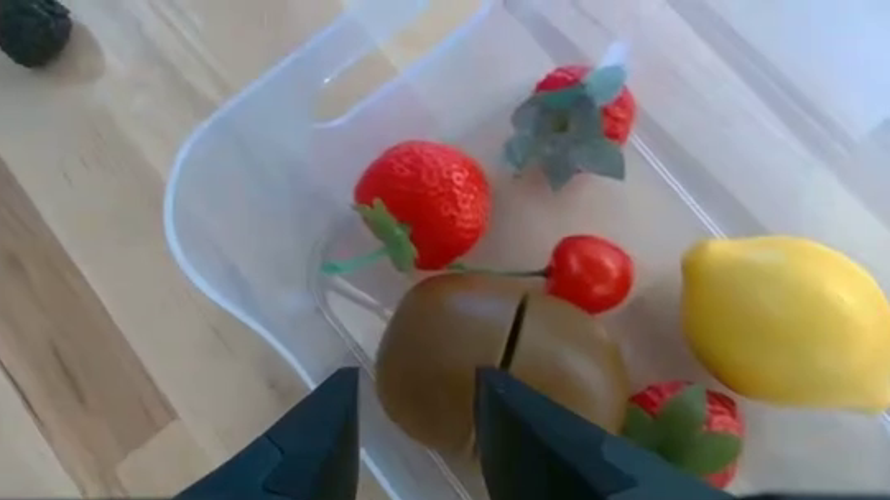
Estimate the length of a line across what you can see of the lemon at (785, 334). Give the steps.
Actual span ≈ 4.5 cm
Endpoints: (785, 236), (785, 405)
Apparent span = 405 − 236 = 169 px
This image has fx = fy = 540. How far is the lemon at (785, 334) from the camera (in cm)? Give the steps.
Depth = focal length × actual span / apparent span = 540 × 4.5 / 169 = 14.4 cm
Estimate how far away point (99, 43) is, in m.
0.20
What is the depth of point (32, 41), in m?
0.19
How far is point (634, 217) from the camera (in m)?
0.18
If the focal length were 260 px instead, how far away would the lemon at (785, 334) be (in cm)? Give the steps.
Depth = focal length × actual span / apparent span = 260 × 4.5 / 169 = 6.9 cm
